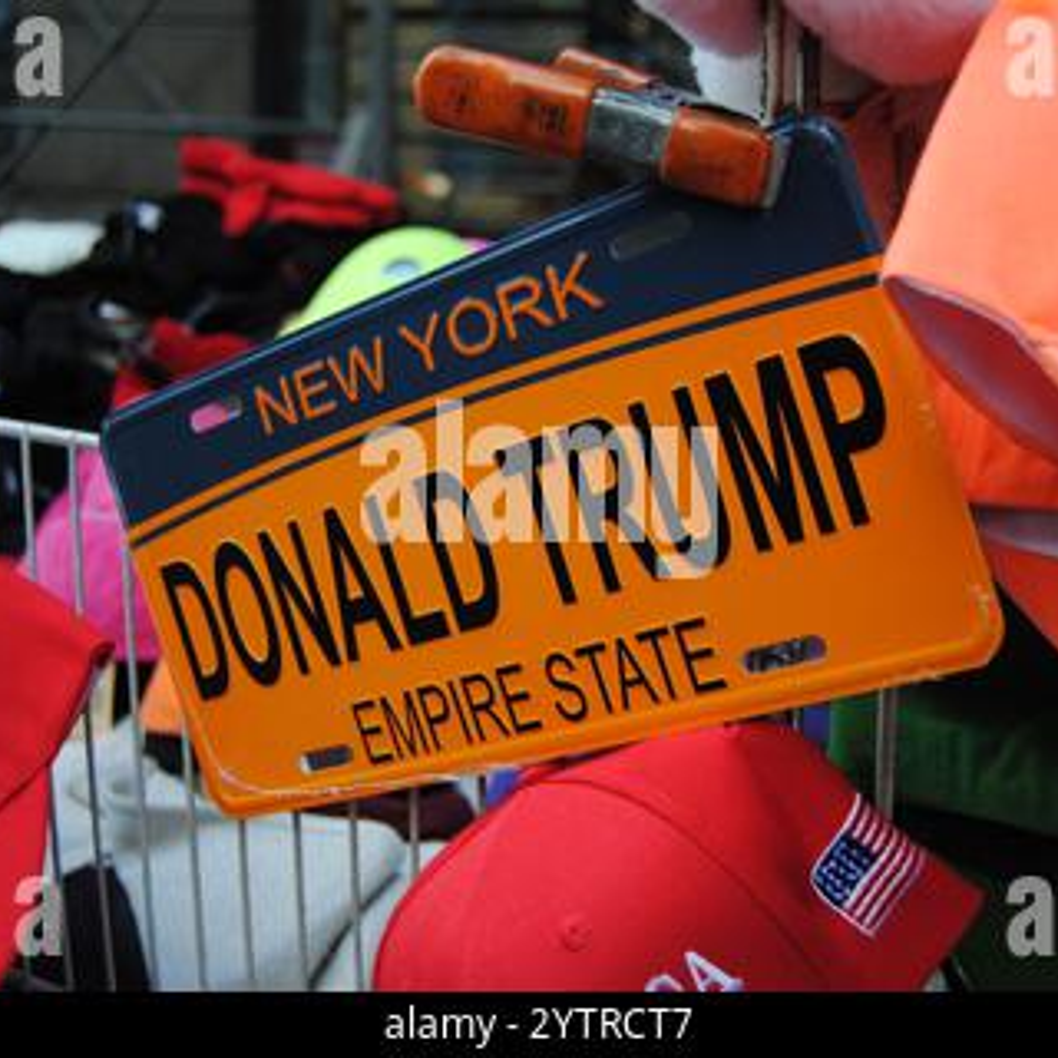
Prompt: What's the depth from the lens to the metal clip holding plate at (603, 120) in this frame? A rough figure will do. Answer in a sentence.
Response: The camera is separated from the metal clip holding plate at (603, 120) by 889 mm.

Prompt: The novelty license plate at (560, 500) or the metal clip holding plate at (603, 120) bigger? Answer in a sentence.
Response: The larger object between the novelty license plate at (560, 500) and the metal clip holding plate at (603, 120) turns out to be the novelty license plate.

